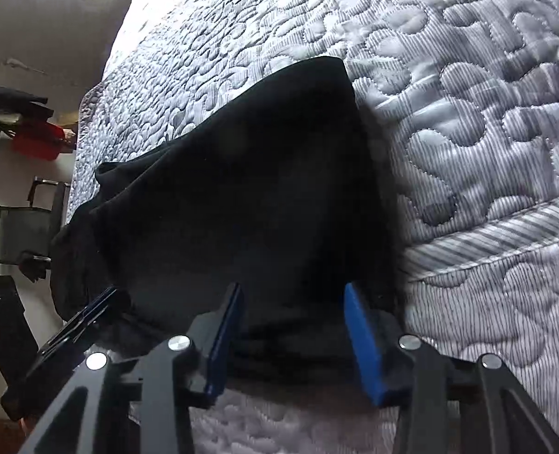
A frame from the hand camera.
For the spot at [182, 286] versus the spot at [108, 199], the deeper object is the spot at [108, 199].
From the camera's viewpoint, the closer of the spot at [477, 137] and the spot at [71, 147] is the spot at [477, 137].
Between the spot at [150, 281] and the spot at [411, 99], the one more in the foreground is the spot at [411, 99].
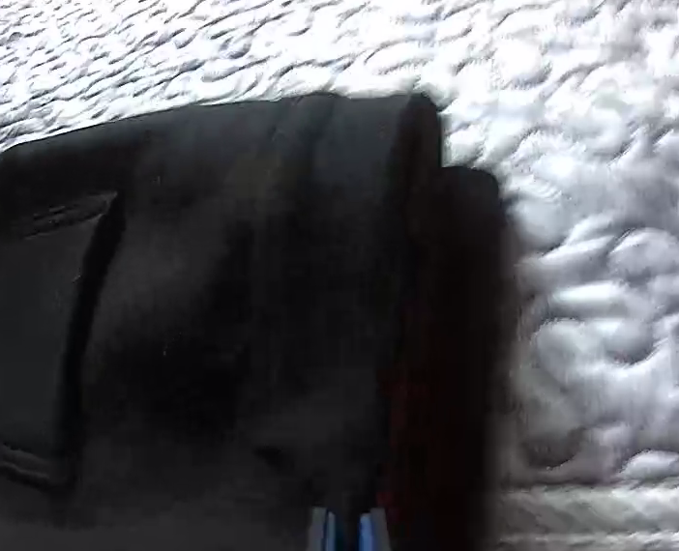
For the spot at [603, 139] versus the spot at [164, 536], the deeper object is the spot at [603, 139].
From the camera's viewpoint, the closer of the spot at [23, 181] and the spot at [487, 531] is the spot at [487, 531].
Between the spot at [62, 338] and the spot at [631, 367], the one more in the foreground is the spot at [631, 367].
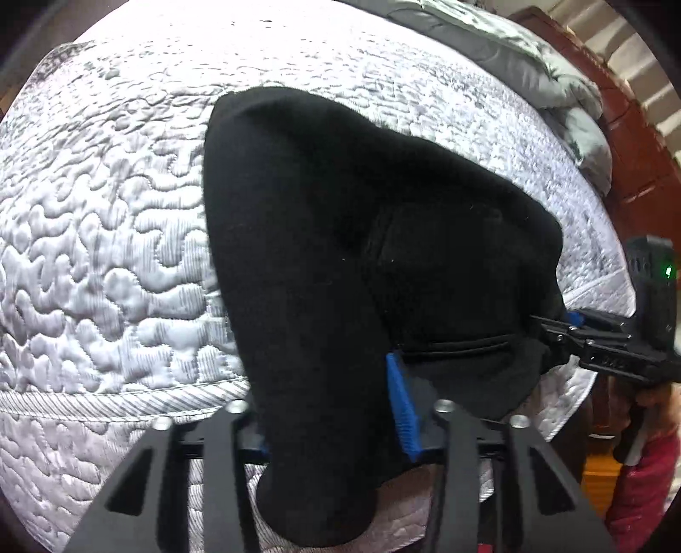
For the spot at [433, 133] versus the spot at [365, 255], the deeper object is the spot at [433, 133].
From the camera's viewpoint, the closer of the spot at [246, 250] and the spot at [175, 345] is the spot at [246, 250].
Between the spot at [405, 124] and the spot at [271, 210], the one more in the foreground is the spot at [271, 210].
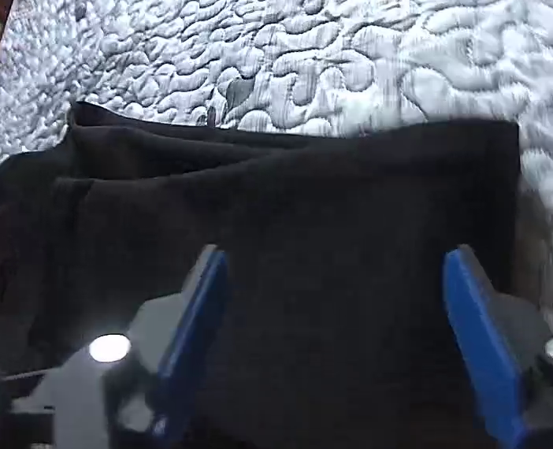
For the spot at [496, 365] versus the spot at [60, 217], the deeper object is the spot at [60, 217].
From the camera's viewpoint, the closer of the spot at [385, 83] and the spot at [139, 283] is the spot at [385, 83].
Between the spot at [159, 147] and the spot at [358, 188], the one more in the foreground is the spot at [358, 188].
